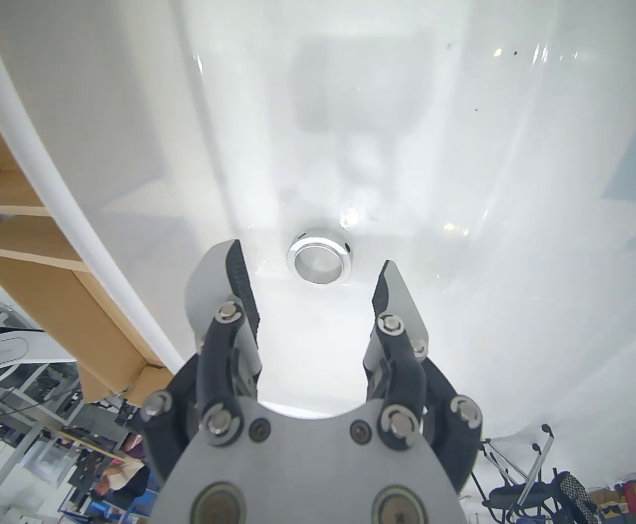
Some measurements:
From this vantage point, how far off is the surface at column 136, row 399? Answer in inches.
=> It's about 15.0 inches away.
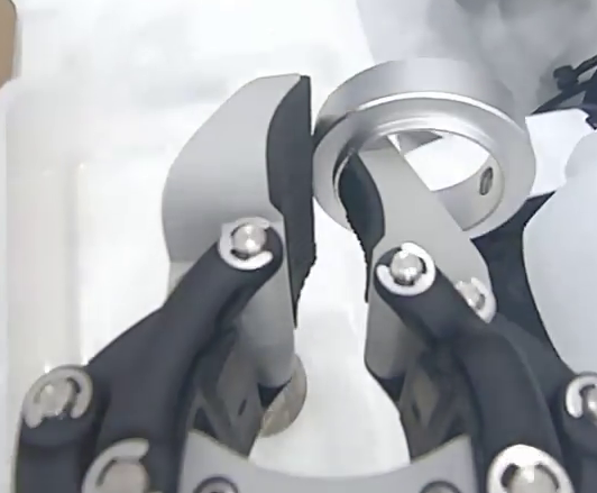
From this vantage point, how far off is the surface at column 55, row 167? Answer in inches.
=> It's about 15.0 inches away.
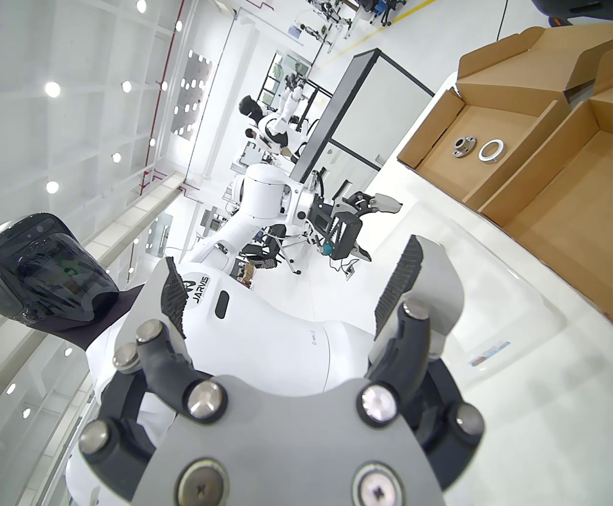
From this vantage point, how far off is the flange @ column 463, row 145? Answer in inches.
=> It's about 20.1 inches away.
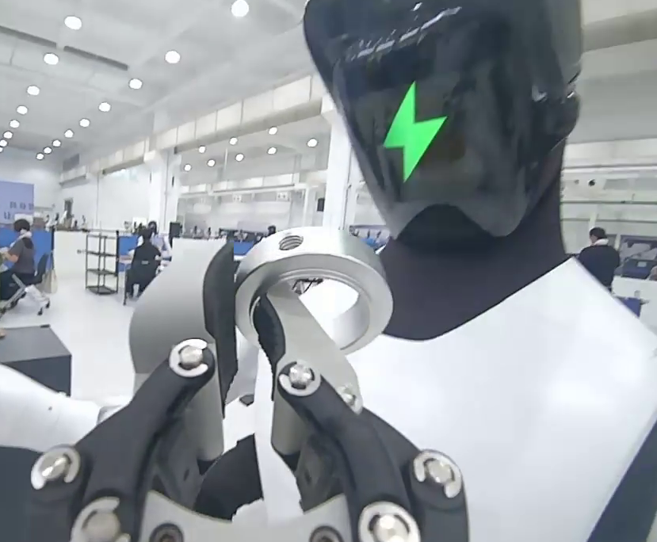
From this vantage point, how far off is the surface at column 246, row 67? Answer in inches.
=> It's about 231.2 inches away.
